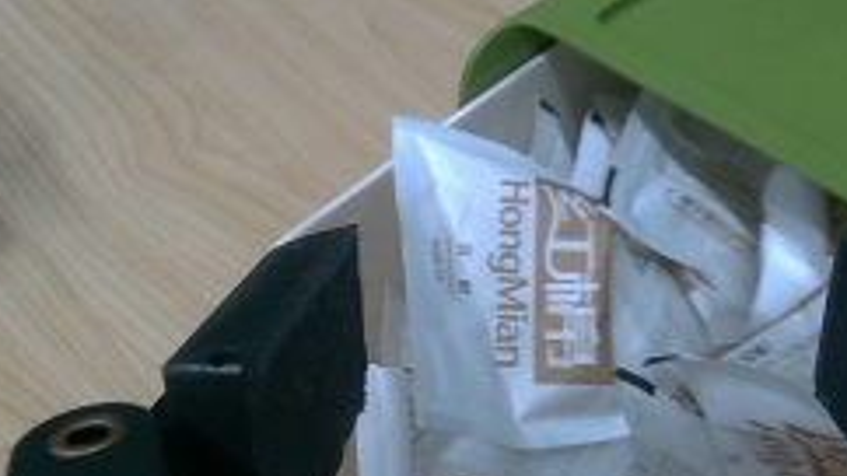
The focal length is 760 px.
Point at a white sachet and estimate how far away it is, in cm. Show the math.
Position in the image: (505, 236)
Opposite edges: (499, 145), (520, 445)
Apparent span = sqrt((520 - 499)^2 + (445 - 145)^2) = 301 px
True span ≈ 6.1 cm
Depth = focal length * true span / apparent span = 760 * 6.1 / 301 = 15.4 cm
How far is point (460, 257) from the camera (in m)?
0.15
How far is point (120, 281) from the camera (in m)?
0.28
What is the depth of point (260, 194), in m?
0.31
